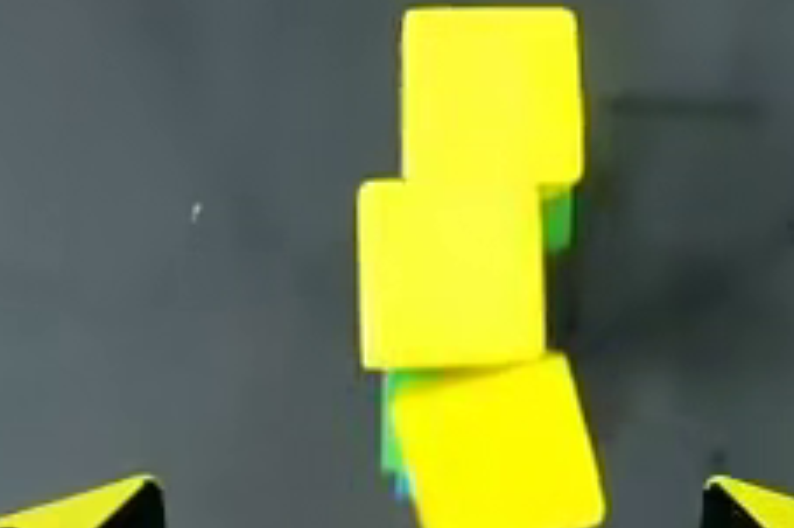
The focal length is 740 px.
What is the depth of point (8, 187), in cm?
20.8
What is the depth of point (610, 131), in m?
0.214
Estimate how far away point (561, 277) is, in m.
0.210
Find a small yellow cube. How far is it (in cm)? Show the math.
Location: (487, 78)
Edges: (403, 99), (578, 99)
Size in pixels = 578 - 403 = 175 px
Real size ≈ 3.0 cm
Depth = focal length × real size / size in pixels = 740 × 3.0 / 175 = 12.7 cm
